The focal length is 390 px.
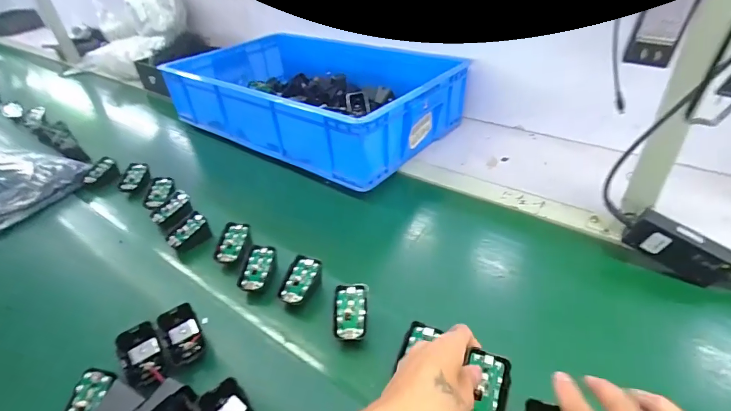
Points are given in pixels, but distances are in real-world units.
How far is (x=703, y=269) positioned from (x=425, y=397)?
44.2 centimetres

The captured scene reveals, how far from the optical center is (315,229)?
0.682 metres

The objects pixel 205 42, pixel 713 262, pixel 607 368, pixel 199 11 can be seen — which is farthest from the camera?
pixel 199 11

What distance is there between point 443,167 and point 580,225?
273 millimetres

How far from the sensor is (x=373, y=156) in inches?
27.61

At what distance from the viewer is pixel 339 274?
0.721 m

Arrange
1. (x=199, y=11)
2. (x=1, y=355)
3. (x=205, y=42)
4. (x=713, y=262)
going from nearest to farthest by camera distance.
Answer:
1. (x=713, y=262)
2. (x=1, y=355)
3. (x=205, y=42)
4. (x=199, y=11)

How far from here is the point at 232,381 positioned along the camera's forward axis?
0.408 meters

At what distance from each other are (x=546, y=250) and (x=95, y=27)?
2.071 m

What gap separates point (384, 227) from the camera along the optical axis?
75.6cm

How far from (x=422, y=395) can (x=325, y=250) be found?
42.8cm

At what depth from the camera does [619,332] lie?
65.4 cm

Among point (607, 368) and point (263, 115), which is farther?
point (263, 115)

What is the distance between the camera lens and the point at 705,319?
55.2 cm

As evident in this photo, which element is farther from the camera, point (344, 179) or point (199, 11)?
point (199, 11)

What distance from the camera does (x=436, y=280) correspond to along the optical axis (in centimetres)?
78.8

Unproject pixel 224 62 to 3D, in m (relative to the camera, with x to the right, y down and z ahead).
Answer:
(-0.401, -0.407, 1.109)

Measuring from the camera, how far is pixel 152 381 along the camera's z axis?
44.7cm

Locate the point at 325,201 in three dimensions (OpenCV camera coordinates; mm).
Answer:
(-72, -7, 696)

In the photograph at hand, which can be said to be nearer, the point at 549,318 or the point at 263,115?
the point at 549,318

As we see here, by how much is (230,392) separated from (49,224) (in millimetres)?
695

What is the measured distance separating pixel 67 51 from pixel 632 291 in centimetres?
219.1

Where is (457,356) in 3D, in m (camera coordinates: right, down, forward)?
(0.079, 0.129, 0.335)
